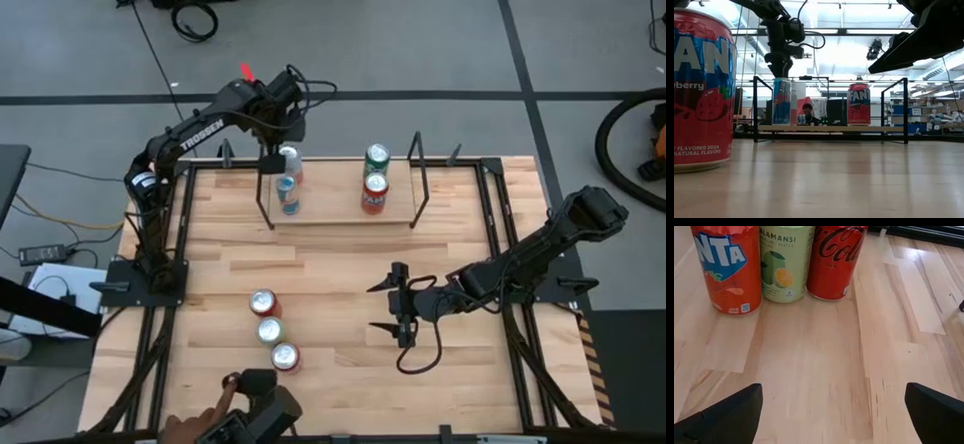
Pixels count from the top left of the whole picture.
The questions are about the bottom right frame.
- left/right distance from the fingertips to the orange Fanta can seen at <727, 265>
In cm, please. Round it. Tell me briefly.
- Something like 10cm to the left.
- left or right of the jaws: the green Calamansi can seen at <785, 261>
Tell me briefly.
- The green Calamansi can seen at <785, 261>? left.
- Is the gripper going to be short of the green Calamansi can seen at <785, 261> even after moving 40cm in the direction it points?
- Nope.
- Sighting down the gripper, is the red Coca-Cola can seen at <835, 259> within 3cm of that line?
- Nope.
- Along the tool's pointing axis, how far past the tip is the orange Fanta can seen at <727, 265> in cm? Round it. Tell me briefly.
- About 15cm.
